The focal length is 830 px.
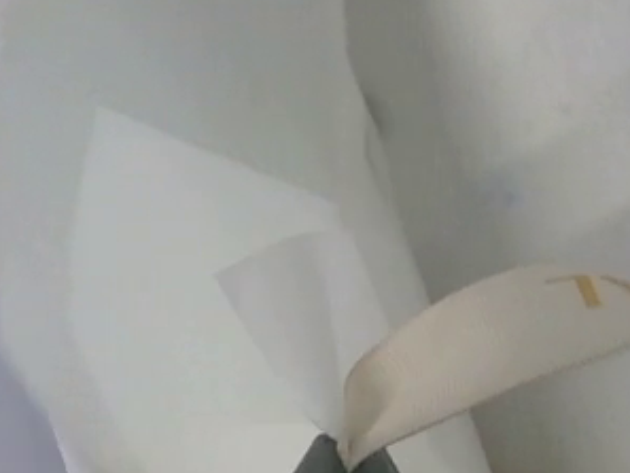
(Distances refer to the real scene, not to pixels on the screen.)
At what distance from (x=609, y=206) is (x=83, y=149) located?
13.4cm

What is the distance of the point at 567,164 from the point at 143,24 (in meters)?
0.11

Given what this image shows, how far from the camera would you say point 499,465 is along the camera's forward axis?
22.5 cm

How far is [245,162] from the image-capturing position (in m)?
0.20

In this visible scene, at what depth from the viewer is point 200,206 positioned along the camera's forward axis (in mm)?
208

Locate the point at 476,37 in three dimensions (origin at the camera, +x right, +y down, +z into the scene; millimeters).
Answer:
(39, -47, 205)

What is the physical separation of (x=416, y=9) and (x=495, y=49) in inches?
1.17

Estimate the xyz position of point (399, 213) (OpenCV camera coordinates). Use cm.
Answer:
(2.5, -0.6, 24.3)

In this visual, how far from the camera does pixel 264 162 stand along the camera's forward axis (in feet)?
0.66

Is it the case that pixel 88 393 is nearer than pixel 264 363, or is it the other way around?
pixel 264 363

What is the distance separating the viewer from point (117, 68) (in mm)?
219

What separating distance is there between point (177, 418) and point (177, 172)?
6.5cm

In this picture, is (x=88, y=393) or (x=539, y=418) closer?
(x=539, y=418)

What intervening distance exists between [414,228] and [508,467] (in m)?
0.07

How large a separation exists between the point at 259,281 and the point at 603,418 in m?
0.09

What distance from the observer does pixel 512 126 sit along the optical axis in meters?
0.20

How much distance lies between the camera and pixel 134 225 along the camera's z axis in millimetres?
220

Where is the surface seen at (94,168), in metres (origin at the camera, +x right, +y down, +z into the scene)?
(-0.058, -0.017, 0.225)

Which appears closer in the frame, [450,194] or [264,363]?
[264,363]

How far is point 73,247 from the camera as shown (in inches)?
9.11

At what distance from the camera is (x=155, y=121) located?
214 millimetres
